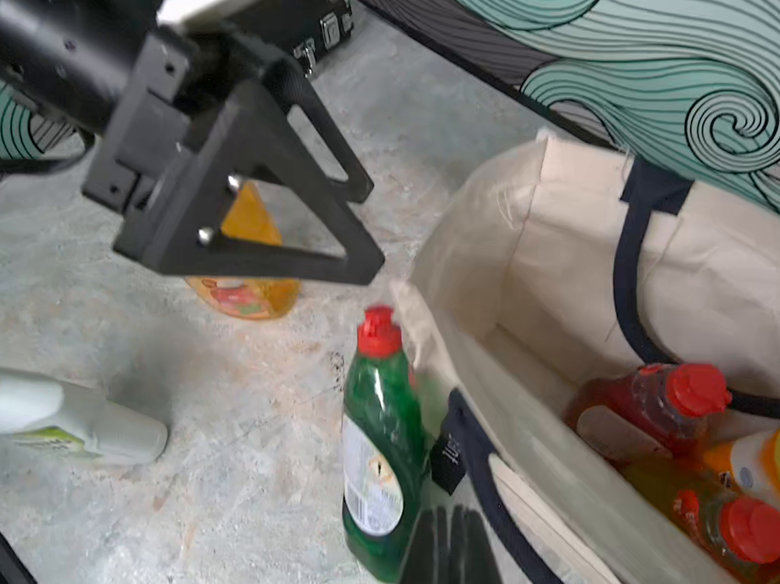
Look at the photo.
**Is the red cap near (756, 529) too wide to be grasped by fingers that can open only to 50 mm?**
No

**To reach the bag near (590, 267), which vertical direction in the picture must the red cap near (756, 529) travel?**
Up

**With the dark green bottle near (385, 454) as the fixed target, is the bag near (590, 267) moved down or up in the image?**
Down

